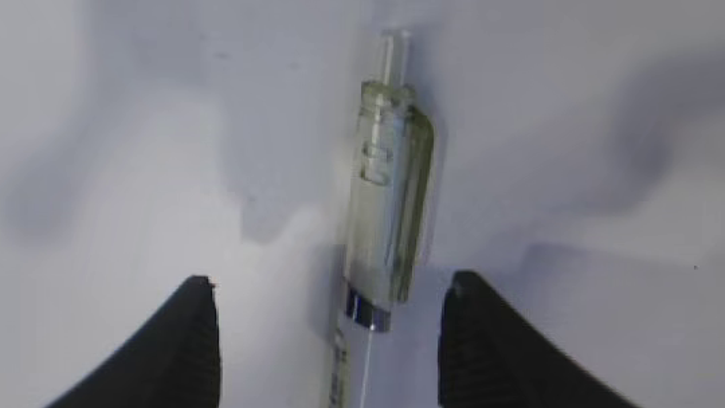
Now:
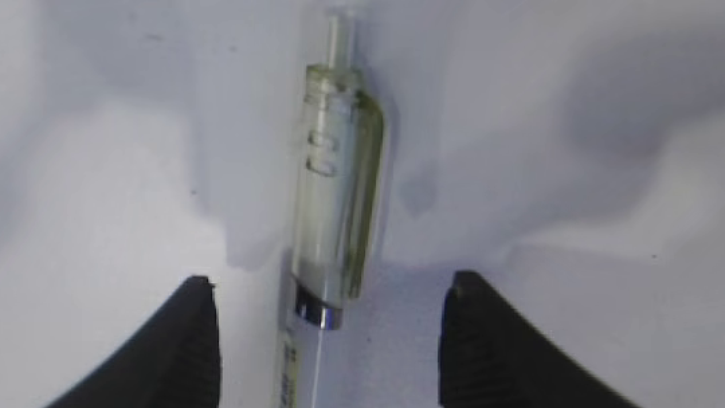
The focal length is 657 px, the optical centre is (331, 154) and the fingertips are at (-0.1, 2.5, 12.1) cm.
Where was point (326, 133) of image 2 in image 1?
[380, 145]
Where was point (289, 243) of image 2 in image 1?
[342, 248]
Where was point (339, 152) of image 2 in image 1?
[391, 162]
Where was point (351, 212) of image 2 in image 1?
[400, 219]
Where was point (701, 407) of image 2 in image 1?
out of view
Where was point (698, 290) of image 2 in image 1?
out of view
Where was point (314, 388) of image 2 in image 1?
[363, 388]
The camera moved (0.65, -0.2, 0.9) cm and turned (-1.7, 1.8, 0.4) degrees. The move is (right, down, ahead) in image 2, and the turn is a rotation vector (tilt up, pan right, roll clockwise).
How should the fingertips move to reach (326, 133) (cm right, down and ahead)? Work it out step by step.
In image 1: (380, 145)
Lens distortion: small
With the camera's turn undone = (380, 145) rotated by (1.7, -1.8, -0.4) degrees = (359, 125)
Shift in x = 359 − 326 = 33 px
Pixels from centre = 359 − 331 = 28 px
Depth = (focal length × move right − pixels from centre × move ahead) / shift = (657 × 0.65 − 28 × 0.9) / 33 = (427.05 − 25.2) / 33 = 401.85 / 33 = 12.2 cm
Right of the camera = (x − centre x) × depth / focal length = (326 − 331) × 12.2 / 657 = -0.1 cm
Down from the camera = (y − centre y) × depth / focal length = (133 − 154) × 12.2 / 657 = -0.4 cm
From the fingertips = (right, down, depth) − fingertips = (-0.1, -0.4, 12.2) − (-0.1, 2.5, 12.1) = (0.0, -2.9, 0.1) cm
If I closed now, would that point be between the fingertips? no
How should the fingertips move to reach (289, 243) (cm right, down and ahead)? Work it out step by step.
In image 1: (342, 248)
Lens distortion: small
With the camera's turn undone = (342, 248) rotated by (1.7, -1.8, -0.4) degrees = (322, 228)
Shift in x = 322 − 289 = 33 px
Pixels from centre = 322 − 331 = -9 px
Depth = (focal length × move right − pixels from centre × move ahead) / shift = (657 × 0.65 − (-9) × 0.9) / 33 = (427.05 − (-8.1)) / 33 = 435.15 / 33 = 13.2 cm
Right of the camera = (x − centre x) × depth / focal length = (289 − 331) × 13.2 / 657 = -0.8 cm
Down from the camera = (y − centre y) × depth / focal length = (243 − 154) × 13.2 / 657 = 1.8 cm
From the fingertips = (right, down, depth) − fingertips = (-0.8, 1.8, 13.2) − (-0.1, 2.5, 12.1) = (-0.7, -0.7, 1.1) cm
If I closed now, would that point be between the fingertips? maybe
